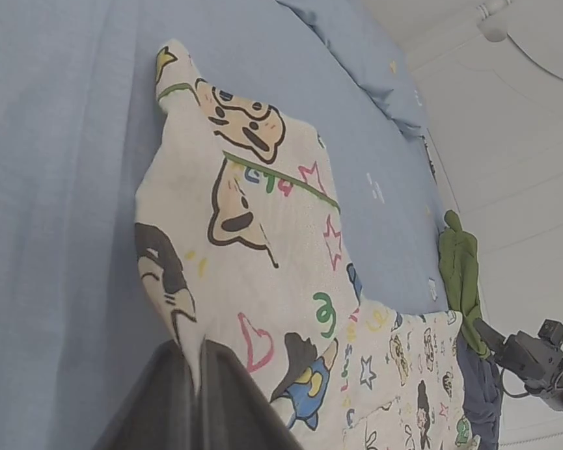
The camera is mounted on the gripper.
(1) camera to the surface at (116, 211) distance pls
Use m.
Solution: Close to 0.098 metres.
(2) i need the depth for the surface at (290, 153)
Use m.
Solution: It's roughly 0.169 metres from the lens.
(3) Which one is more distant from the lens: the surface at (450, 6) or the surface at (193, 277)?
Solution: The surface at (450, 6), I'd say.
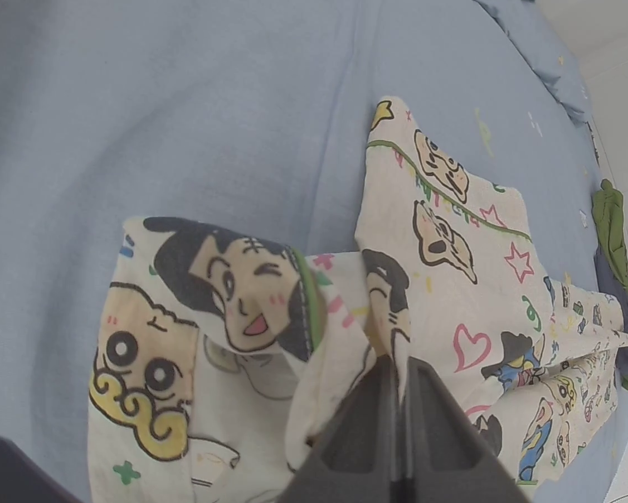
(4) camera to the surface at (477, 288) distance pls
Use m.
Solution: Close to 0.125 metres.
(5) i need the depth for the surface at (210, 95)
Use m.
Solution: It's roughly 0.105 metres from the lens.
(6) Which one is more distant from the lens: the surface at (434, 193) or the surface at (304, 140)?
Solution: The surface at (434, 193), I'd say.
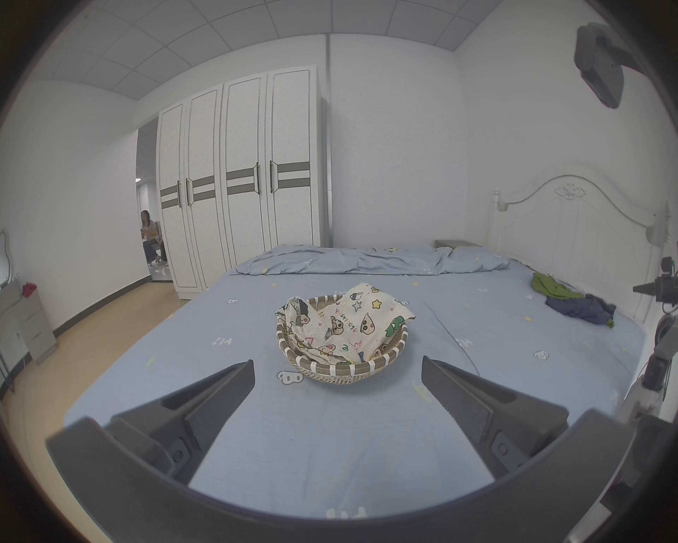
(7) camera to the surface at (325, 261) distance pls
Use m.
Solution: Close to 0.939 metres.
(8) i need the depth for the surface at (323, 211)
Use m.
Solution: It's roughly 1.623 metres from the lens.
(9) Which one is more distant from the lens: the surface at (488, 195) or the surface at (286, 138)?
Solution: The surface at (488, 195), I'd say.
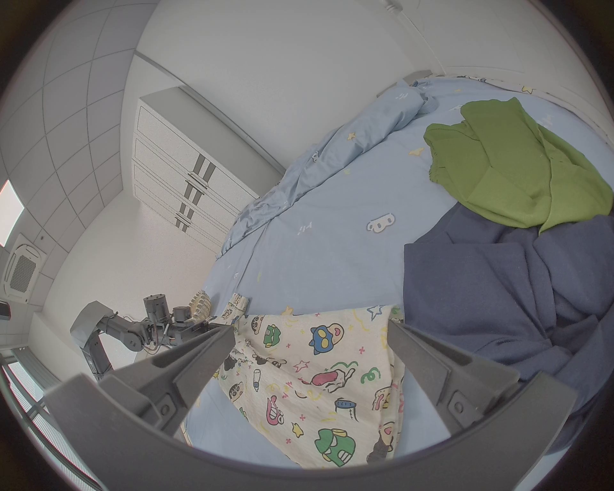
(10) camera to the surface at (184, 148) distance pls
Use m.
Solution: Close to 1.104 metres.
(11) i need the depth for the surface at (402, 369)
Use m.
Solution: It's roughly 0.119 metres from the lens.
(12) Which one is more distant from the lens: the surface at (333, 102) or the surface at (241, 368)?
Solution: The surface at (333, 102), I'd say.
